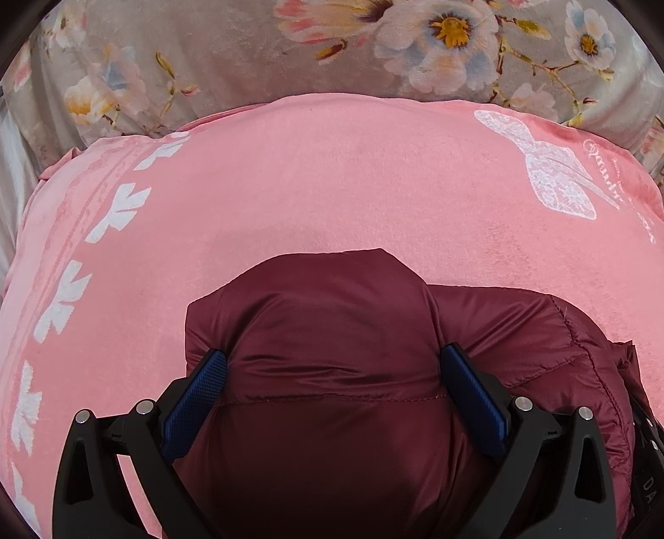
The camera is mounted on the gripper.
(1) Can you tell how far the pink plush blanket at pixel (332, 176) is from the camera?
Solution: about 24.0 centimetres
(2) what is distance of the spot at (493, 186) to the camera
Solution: about 21.4 centimetres
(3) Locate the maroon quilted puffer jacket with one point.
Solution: (332, 332)
